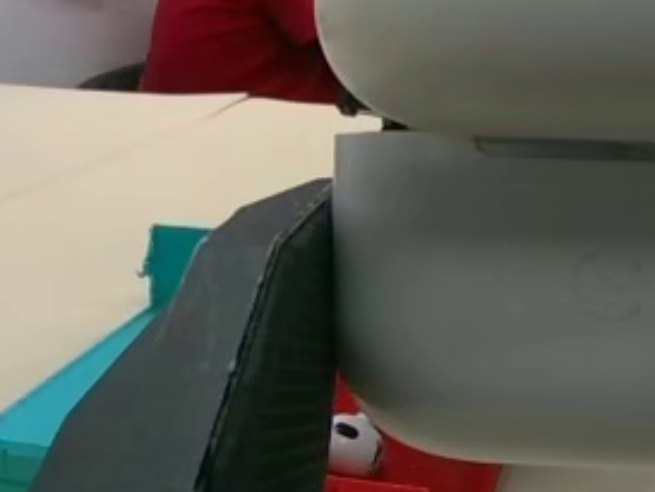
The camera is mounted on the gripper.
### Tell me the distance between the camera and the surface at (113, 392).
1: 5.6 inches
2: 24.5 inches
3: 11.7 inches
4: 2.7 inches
4

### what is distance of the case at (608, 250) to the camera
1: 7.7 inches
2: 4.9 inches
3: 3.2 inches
3

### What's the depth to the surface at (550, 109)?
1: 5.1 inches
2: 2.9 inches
2

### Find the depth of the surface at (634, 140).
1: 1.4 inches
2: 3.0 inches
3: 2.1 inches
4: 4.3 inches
2

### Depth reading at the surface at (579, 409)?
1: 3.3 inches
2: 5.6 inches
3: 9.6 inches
1

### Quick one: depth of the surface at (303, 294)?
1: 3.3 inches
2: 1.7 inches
1

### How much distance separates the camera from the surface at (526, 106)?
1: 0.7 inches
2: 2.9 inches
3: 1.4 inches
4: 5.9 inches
2

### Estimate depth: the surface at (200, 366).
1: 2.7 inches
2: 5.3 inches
1

